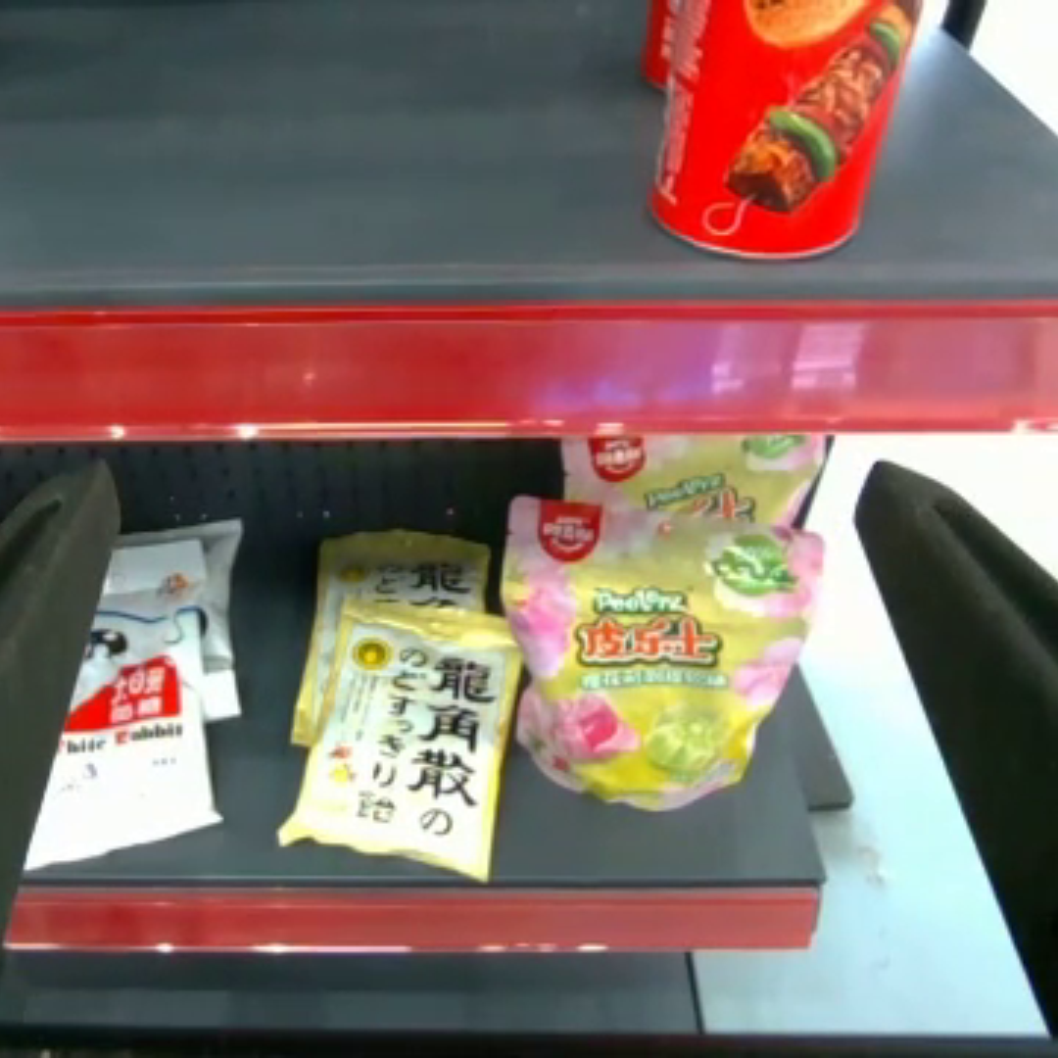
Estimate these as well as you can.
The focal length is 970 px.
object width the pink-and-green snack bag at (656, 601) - 162 millimeters.
